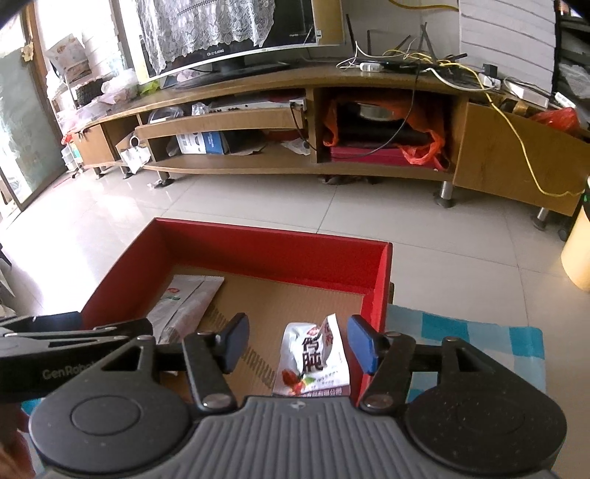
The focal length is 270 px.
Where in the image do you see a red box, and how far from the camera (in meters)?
[272, 251], 0.282 meters

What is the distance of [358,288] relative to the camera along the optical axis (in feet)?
0.93

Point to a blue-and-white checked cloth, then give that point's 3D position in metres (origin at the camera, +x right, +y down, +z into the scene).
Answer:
(476,338), at (0.182, 0.084, 0.229)

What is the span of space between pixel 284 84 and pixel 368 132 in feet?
0.86

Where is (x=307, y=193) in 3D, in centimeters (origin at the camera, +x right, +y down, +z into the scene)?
(3.3, -20.3, 87.8)

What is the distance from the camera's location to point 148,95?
38.56 inches

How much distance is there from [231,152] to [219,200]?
0.18m

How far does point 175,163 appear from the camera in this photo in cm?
94.6

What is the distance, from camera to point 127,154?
1.00m

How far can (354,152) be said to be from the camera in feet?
2.31

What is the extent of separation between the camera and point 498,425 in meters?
0.04

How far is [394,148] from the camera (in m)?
0.67

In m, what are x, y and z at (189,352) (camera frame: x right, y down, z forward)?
(-0.035, 0.031, 0.079)

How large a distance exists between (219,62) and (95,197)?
0.97m

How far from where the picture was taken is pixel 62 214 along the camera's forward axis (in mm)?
1173

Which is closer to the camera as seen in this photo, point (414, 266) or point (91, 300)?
point (91, 300)

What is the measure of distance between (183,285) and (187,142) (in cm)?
83.4

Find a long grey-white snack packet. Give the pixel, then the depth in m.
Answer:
(188, 301), 0.272 m

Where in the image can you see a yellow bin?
[579,254]

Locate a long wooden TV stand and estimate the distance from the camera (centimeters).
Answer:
(280, 161), 82.0 centimeters

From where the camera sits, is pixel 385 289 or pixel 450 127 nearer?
pixel 385 289

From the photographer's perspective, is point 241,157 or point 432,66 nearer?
point 432,66
